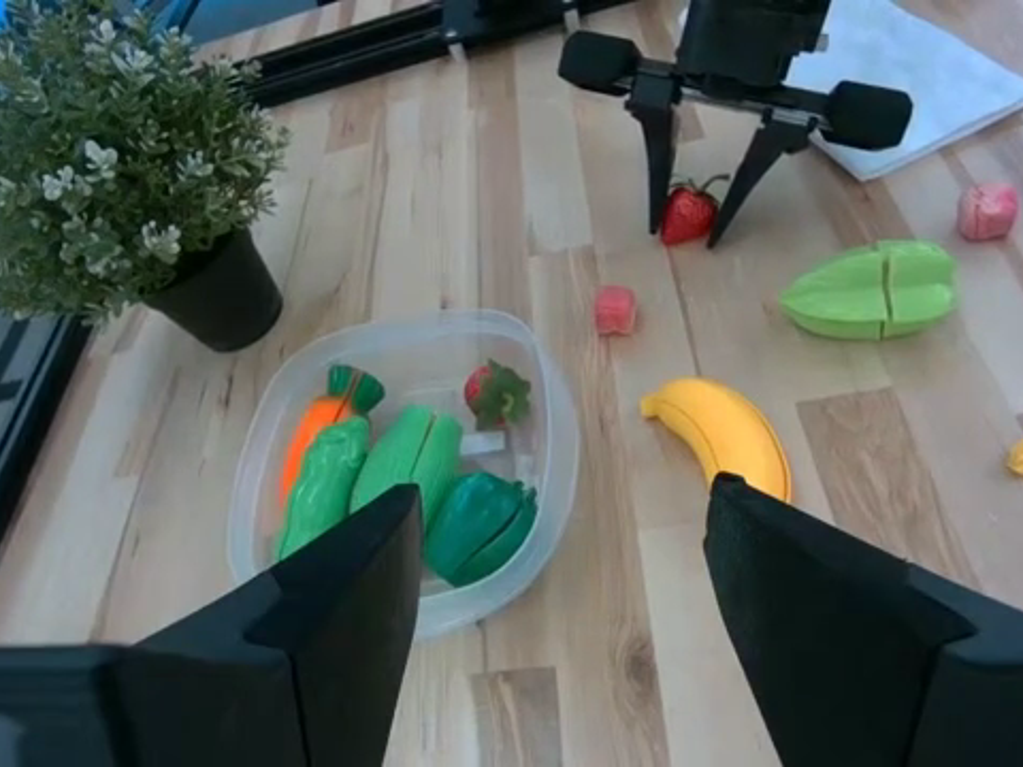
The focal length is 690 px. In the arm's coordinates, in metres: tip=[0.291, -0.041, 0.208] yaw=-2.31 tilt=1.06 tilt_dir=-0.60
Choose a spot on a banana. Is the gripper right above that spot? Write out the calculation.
Banana: pixel (708, 414)
Going straight down, the gripper lands: below the picture
Gap right in the picture ≈ 0.048 m
Gap up in the picture ≈ 0.143 m
Picture right, in the arm's axes = (cos(yaw), sin(yaw)) = (cos(-2.31), sin(-2.31)) = (-0.674, -0.739)
Picture up, in the arm's axes = (-sin(yaw), cos(yaw)) = (0.739, -0.674)
Move = gap right · picture right + gap up · picture up = 0.048 · (-0.674, -0.739) + 0.143 · (0.739, -0.674) = (0.073, -0.132) m
New position = tip + move = (0.291, -0.041) + (0.073, -0.132) = (0.364, -0.173) m
Length of the move = √(0.073² + (-0.132)²) = 0.151 m
Lined up (within 0.02 m)? 0.151 ≥ 0.02, so no
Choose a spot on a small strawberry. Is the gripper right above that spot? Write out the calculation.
Small strawberry: pixel (689, 214)
Going straight down, the gripper lands: below the picture
Gap right in the picture ≈ 0.066 m
Gap up in the picture ≈ 0.287 m
Picture right, in the arm's axes = (cos(yaw), sin(yaw)) = (cos(-2.31), sin(-2.31)) = (-0.674, -0.739)
Picture up, in the arm's axes = (-sin(yaw), cos(yaw)) = (0.739, -0.674)
Move = gap right · picture right + gap up · picture up = 0.066 · (-0.674, -0.739) + 0.287 · (0.739, -0.674) = (0.168, -0.242) m
New position = tip + move = (0.291, -0.041) + (0.168, -0.242) = (0.459, -0.283) m
Length of the move = √(0.168² + (-0.242)²) = 0.295 m
Lined up (within 0.02 m)? 0.295 ≥ 0.02, so no
